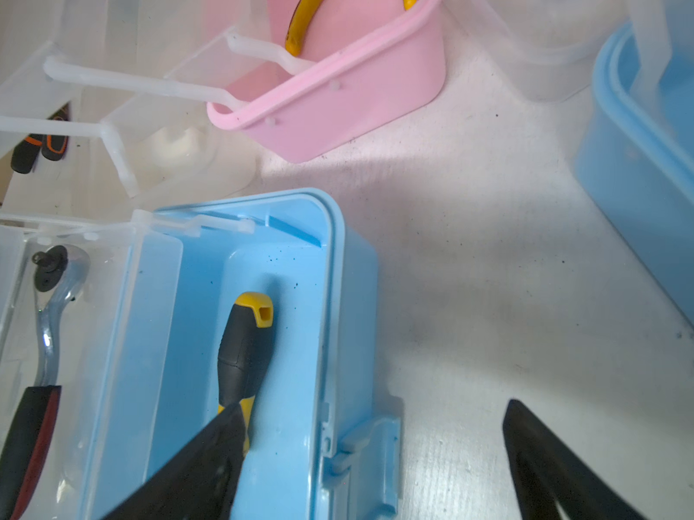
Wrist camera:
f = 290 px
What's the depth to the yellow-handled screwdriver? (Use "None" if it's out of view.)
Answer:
0.196 metres
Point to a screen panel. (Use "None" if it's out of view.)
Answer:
None
